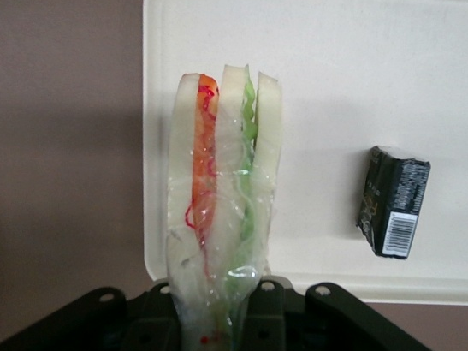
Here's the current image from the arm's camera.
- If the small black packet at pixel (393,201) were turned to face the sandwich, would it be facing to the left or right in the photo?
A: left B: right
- A
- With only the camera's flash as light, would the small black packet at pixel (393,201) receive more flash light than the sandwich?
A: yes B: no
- B
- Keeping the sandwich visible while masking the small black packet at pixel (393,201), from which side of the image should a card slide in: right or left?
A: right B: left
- A
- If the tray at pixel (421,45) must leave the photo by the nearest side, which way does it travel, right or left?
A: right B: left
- A
